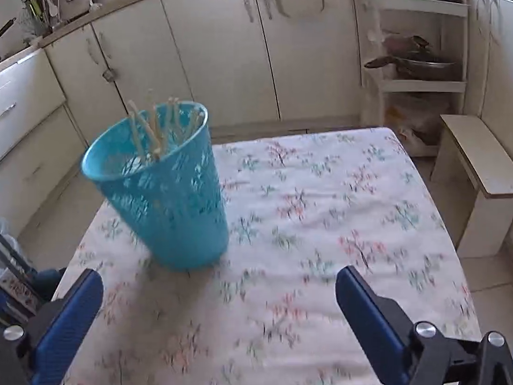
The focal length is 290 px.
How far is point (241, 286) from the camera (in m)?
0.293
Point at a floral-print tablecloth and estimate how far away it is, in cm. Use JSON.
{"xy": [314, 253], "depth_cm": 30.0}
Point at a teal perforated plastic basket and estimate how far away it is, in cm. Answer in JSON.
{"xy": [159, 182], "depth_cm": 23.3}
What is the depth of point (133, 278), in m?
0.334
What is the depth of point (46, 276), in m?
0.641
